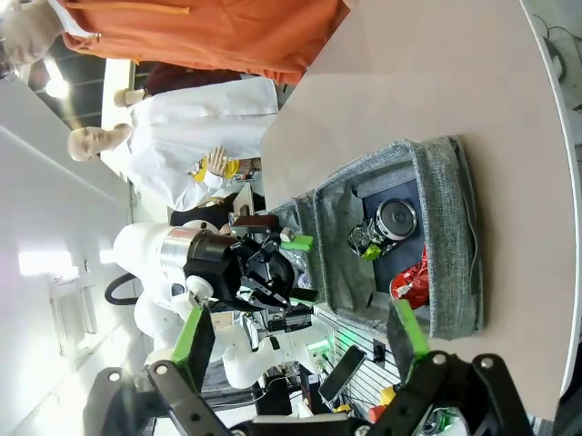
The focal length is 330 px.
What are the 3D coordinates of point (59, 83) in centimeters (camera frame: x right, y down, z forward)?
(-341.7, -207.9, 368.2)

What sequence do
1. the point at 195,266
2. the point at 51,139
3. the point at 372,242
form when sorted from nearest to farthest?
1. the point at 195,266
2. the point at 372,242
3. the point at 51,139

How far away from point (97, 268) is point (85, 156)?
2.88 m

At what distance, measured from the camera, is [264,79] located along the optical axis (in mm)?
1344

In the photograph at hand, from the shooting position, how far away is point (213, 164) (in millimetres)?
1308

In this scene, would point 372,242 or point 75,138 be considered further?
point 75,138

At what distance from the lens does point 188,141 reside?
127.7 cm

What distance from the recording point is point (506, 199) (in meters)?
0.28

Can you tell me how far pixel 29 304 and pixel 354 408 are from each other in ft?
7.74

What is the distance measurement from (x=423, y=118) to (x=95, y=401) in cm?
42.6

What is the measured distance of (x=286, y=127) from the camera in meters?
0.96

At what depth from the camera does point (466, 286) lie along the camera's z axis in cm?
29.6

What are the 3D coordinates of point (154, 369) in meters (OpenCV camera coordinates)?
(-0.045, 0.047, 0.094)

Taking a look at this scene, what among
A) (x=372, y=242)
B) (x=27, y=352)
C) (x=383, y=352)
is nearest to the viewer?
(x=372, y=242)

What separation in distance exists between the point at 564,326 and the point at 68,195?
12.422 ft

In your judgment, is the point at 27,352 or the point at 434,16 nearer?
the point at 434,16

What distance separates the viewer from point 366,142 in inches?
21.01

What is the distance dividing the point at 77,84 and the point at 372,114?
17.965 feet

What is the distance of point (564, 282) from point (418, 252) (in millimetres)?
216

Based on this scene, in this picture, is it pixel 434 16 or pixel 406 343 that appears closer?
pixel 406 343

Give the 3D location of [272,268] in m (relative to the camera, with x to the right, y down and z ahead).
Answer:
(-0.026, 0.060, 0.444)

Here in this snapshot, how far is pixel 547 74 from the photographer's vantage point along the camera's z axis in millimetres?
202

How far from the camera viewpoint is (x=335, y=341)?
1.09 metres
